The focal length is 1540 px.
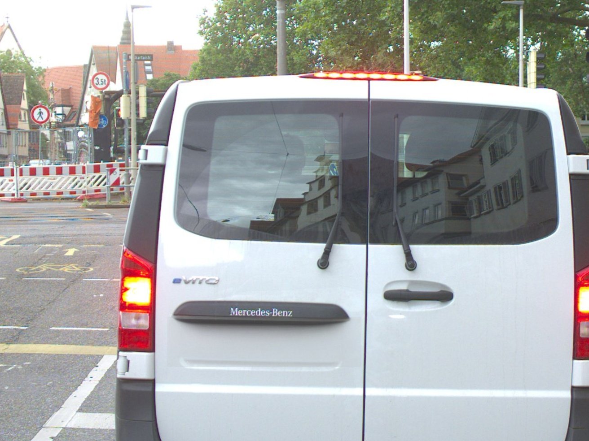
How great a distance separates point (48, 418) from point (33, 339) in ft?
12.0

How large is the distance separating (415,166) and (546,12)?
148ft

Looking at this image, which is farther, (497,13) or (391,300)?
(497,13)

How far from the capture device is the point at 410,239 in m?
5.42

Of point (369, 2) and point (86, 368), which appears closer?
point (86, 368)

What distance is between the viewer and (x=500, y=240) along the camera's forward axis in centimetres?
549

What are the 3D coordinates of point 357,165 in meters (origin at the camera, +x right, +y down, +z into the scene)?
(0.22, -0.19, 5.40)

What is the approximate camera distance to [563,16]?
158 feet

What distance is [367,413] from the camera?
213 inches

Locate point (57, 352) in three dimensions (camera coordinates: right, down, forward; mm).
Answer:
(-1840, 1020, 12038)

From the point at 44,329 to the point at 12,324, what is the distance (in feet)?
1.43

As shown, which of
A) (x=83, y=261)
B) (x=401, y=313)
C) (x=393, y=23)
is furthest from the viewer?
(x=393, y=23)

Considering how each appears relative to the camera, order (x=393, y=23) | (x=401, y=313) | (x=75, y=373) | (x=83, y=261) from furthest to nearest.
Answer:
(x=393, y=23), (x=83, y=261), (x=75, y=373), (x=401, y=313)

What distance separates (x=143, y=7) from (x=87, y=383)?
100ft

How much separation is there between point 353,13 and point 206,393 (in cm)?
4243

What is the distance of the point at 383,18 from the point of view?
158ft

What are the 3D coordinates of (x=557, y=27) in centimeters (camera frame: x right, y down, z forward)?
(833, -609, 4843)

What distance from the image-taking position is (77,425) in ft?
29.5

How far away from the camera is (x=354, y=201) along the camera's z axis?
5427 mm

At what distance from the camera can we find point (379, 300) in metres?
5.42

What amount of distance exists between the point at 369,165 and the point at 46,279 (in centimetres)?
1329

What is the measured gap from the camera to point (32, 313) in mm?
14652
